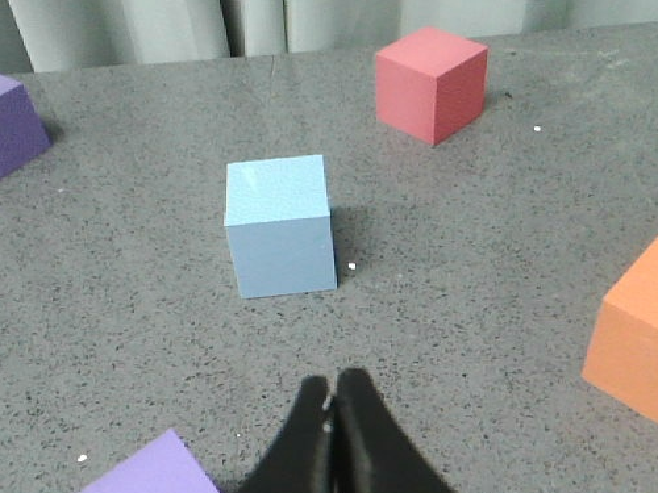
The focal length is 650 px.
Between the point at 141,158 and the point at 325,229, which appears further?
the point at 141,158

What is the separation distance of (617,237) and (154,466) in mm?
313

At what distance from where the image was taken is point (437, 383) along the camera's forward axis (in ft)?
1.14

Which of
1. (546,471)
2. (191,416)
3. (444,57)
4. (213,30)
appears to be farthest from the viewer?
(213,30)

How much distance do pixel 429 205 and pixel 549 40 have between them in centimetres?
26.9

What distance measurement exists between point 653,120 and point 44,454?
0.48 m

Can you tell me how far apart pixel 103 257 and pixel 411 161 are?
0.765 feet

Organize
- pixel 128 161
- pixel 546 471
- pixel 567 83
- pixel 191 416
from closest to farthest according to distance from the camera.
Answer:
pixel 546 471, pixel 191 416, pixel 128 161, pixel 567 83

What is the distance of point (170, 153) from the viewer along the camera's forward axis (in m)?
0.53

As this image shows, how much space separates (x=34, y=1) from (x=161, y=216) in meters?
0.29

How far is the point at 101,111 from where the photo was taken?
0.58m

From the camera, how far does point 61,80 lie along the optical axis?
0.63 meters

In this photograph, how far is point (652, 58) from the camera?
0.57m

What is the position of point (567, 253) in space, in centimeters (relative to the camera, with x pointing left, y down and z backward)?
(-15.0, 0.4, -40.8)

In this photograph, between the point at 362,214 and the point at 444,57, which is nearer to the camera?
the point at 362,214

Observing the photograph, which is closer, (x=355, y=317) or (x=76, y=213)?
(x=355, y=317)

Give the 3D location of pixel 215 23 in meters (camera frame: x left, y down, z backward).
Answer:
(0.110, -0.216, -0.629)

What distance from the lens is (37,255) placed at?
0.45 meters

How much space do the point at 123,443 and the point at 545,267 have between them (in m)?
0.26

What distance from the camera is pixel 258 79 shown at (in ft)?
1.98

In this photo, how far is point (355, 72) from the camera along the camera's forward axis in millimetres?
597

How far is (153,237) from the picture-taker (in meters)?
0.45

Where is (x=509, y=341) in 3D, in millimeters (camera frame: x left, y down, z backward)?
(-101, 53, -362)
